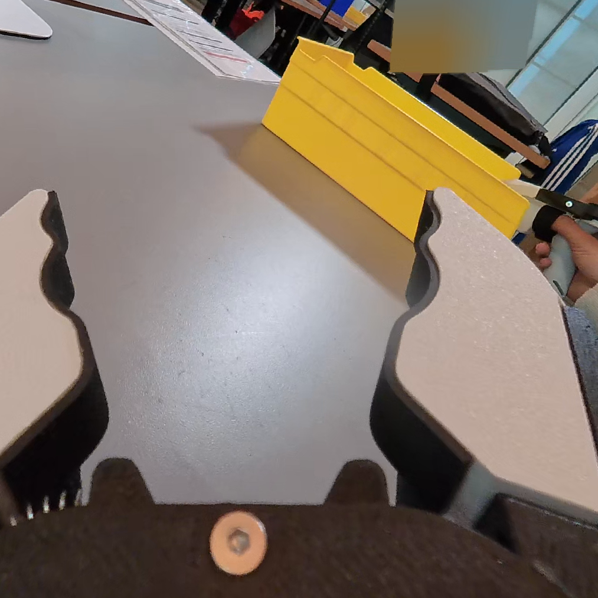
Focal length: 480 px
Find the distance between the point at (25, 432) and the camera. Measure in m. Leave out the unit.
0.065
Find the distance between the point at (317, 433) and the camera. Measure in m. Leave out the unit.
0.239
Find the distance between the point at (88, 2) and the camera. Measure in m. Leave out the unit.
0.485
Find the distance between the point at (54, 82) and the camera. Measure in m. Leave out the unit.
0.318
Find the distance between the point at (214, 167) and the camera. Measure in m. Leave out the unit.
0.375
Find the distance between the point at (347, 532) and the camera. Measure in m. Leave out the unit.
0.057
